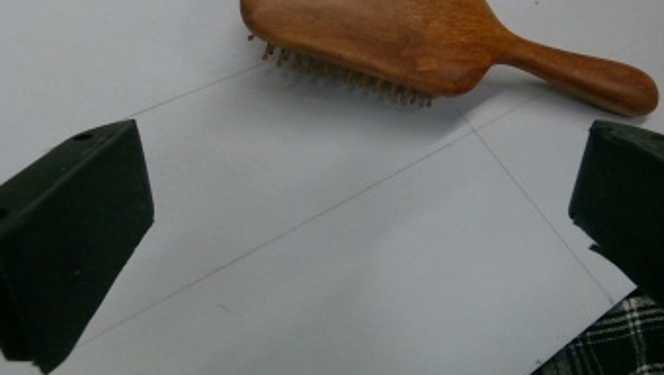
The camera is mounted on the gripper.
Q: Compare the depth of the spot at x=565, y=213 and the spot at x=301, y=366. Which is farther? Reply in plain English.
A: That would be the spot at x=565, y=213.
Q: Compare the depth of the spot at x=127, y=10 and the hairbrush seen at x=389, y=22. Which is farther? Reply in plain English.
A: That would be the spot at x=127, y=10.
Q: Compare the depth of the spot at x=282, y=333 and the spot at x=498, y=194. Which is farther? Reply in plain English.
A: That would be the spot at x=498, y=194.
